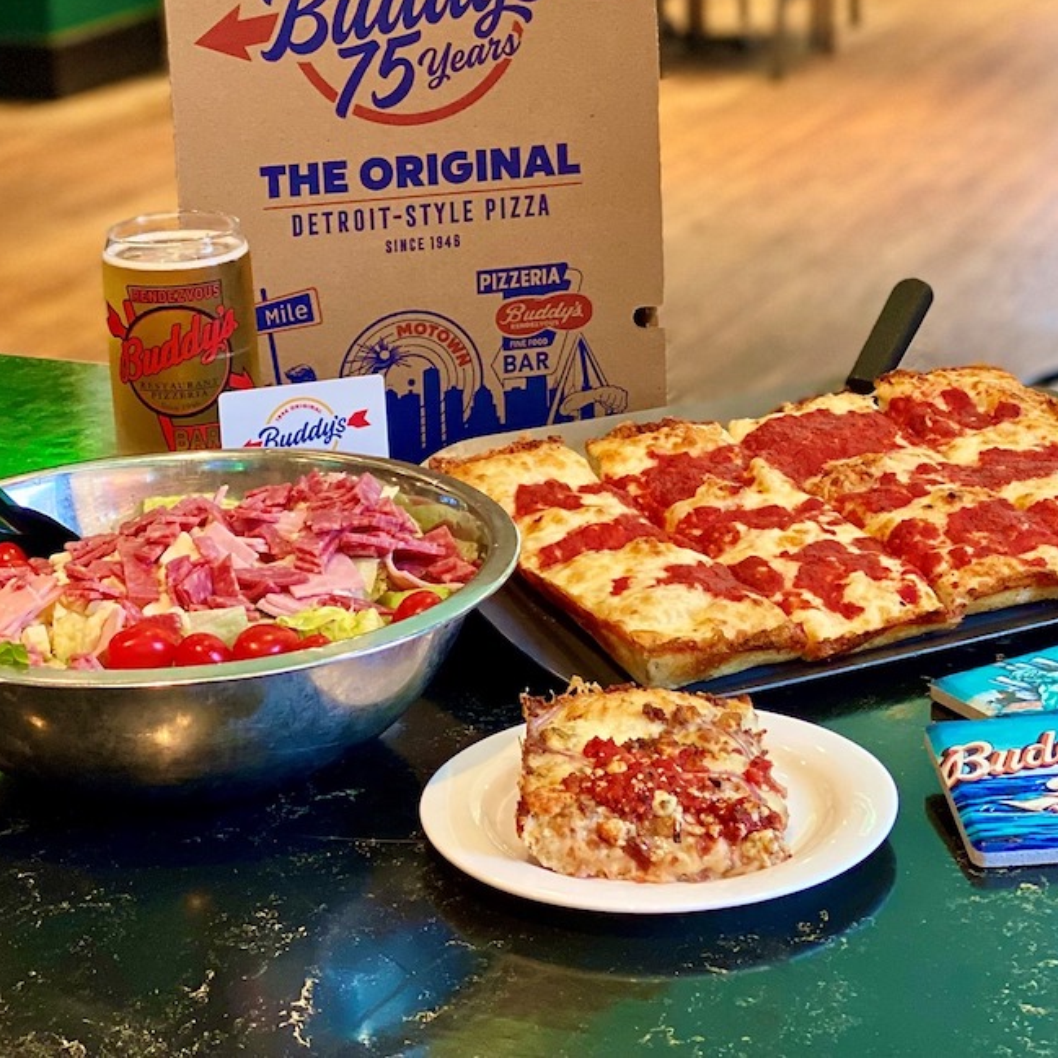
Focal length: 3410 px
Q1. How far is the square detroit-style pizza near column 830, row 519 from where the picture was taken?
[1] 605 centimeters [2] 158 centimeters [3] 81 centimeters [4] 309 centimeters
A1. 2

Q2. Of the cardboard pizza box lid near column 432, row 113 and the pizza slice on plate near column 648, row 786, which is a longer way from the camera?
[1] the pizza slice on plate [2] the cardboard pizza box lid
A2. 2

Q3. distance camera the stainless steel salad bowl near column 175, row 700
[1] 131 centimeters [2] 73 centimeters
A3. 1

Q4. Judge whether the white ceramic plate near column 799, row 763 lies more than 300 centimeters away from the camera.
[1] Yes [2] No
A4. 2

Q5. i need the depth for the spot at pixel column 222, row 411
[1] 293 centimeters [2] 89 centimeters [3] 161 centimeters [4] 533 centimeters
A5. 3

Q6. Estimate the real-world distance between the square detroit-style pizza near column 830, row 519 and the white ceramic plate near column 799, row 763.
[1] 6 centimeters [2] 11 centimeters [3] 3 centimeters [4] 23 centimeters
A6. 4

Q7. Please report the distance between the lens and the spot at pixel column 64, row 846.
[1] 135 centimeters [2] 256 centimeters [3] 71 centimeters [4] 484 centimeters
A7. 1

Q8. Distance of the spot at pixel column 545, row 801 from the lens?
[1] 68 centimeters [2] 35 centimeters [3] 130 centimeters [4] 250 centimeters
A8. 3

